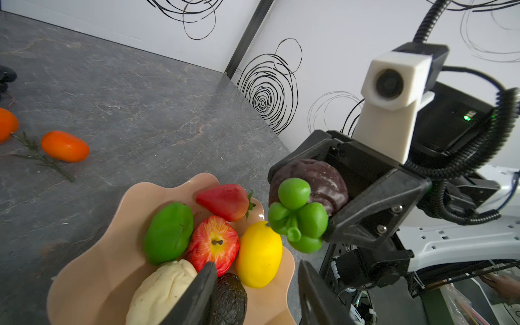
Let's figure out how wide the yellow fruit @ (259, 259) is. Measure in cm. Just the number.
5.4
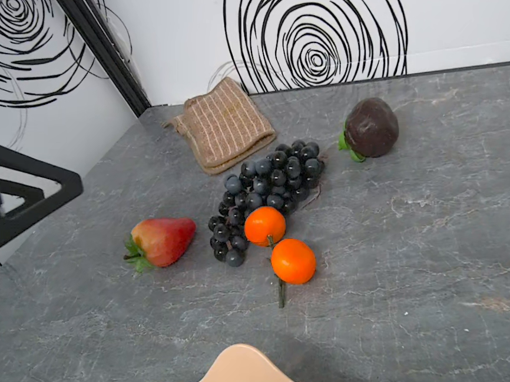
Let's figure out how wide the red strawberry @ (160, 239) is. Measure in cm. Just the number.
6.8
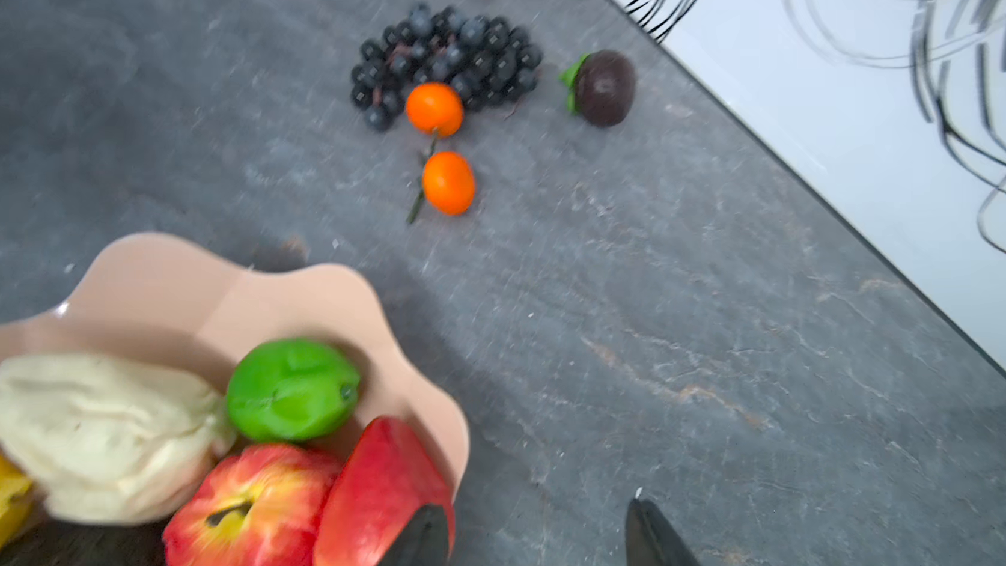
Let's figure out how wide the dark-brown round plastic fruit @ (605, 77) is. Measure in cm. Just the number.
5.4
